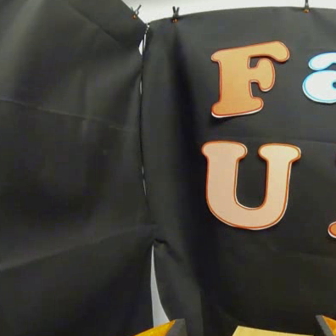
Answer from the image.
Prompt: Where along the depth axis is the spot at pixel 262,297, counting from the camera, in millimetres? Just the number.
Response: 781

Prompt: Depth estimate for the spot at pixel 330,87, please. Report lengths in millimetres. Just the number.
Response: 712

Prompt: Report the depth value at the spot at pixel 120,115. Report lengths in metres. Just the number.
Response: 0.941

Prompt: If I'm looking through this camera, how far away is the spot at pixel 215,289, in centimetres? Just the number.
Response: 94.4

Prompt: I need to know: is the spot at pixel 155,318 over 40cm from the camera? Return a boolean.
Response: True

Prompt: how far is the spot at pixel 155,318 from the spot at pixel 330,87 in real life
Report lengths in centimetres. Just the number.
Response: 119.1

